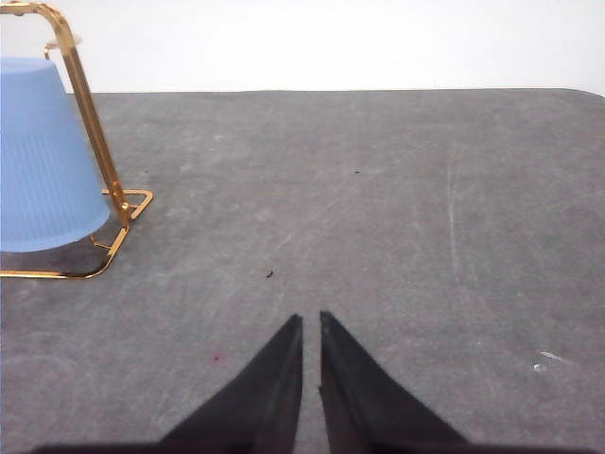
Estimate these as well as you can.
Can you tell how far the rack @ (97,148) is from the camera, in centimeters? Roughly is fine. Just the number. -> 32
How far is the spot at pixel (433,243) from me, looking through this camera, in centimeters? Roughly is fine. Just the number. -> 34
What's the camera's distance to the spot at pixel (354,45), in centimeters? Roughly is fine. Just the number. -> 65
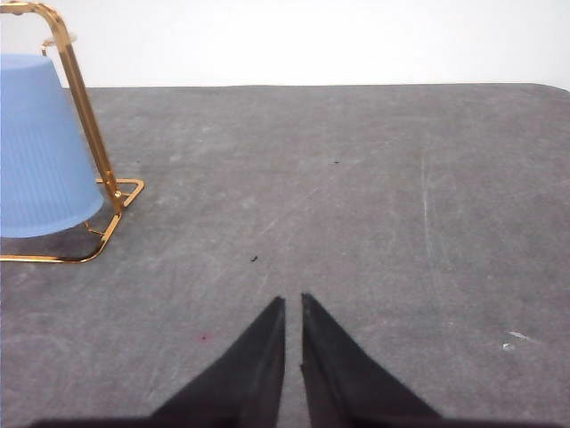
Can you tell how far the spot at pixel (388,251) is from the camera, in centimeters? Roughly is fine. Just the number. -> 32
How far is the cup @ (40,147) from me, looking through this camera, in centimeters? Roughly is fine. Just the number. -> 26
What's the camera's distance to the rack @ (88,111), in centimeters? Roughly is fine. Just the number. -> 31
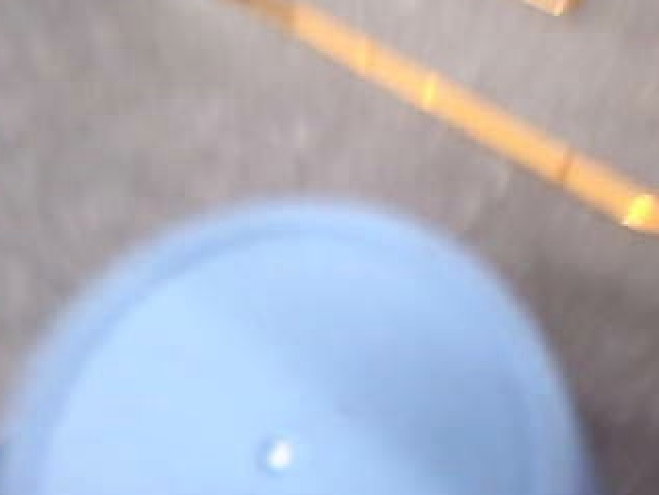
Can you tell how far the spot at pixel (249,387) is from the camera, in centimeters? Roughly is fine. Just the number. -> 9
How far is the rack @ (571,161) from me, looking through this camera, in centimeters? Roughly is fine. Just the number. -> 22
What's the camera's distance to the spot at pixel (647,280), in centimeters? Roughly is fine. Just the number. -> 20
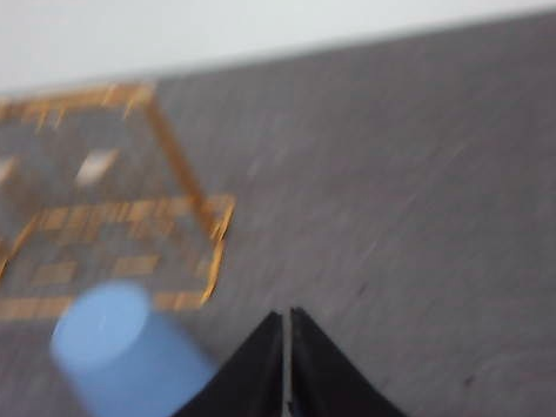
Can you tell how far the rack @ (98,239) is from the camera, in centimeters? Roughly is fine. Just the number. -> 54
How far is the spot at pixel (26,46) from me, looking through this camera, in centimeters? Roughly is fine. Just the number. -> 83
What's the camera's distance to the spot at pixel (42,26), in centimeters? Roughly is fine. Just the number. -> 80
